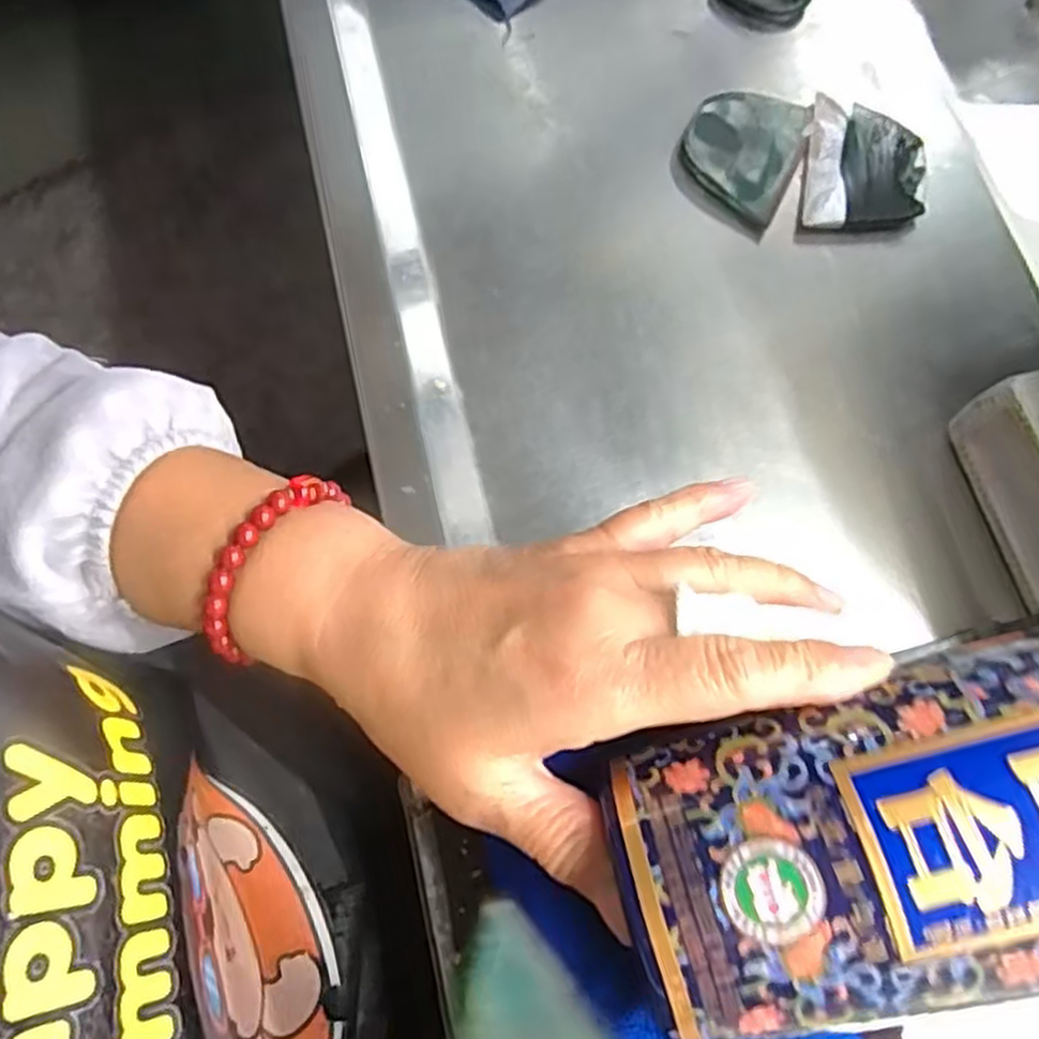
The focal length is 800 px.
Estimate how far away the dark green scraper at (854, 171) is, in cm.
41.1
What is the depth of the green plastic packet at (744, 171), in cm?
41.3
